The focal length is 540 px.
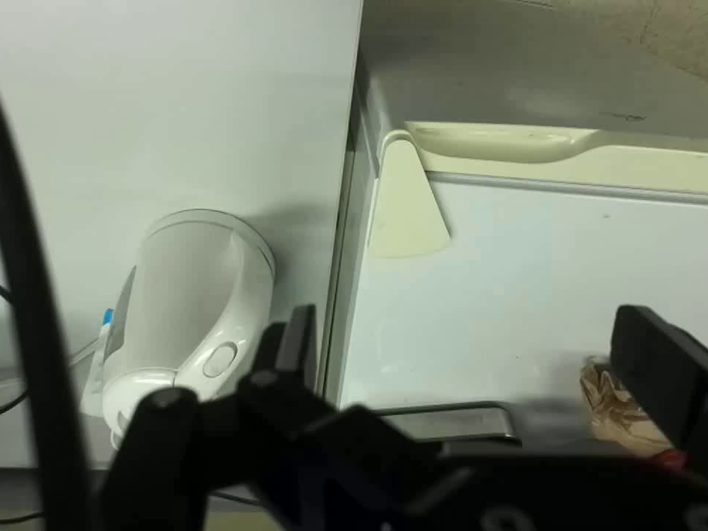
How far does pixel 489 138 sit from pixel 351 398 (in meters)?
0.325

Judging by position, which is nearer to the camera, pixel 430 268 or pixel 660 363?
pixel 660 363

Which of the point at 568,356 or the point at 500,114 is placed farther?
the point at 568,356

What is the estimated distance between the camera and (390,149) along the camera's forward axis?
0.424 m

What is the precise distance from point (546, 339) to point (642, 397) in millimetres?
443

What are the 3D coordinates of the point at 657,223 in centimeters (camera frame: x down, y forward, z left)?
(-3.8, 48.8, -27.6)

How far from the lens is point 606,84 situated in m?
0.599

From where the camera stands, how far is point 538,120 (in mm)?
465

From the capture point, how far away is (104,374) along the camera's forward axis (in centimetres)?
49.3

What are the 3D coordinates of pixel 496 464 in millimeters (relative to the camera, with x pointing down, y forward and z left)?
(35, 93, -25)

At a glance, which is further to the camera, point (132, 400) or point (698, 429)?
point (132, 400)

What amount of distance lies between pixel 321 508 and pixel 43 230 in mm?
626

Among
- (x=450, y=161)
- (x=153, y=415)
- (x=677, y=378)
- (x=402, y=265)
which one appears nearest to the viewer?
(x=153, y=415)

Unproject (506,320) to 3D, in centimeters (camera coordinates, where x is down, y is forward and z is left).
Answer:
(5.6, 55.0, -15.6)

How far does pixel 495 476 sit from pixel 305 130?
50.7 cm

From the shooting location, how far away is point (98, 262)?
2.120ft

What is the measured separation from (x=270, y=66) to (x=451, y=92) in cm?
17.5

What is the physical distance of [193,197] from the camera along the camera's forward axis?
0.599 m

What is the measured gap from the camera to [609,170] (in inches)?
17.87

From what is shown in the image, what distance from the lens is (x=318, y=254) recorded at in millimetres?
654

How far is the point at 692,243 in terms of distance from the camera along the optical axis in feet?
1.647

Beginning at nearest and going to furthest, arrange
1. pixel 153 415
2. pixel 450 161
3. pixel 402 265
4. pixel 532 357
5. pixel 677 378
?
pixel 153 415, pixel 677 378, pixel 450 161, pixel 402 265, pixel 532 357

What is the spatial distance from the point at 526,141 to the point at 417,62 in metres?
0.208
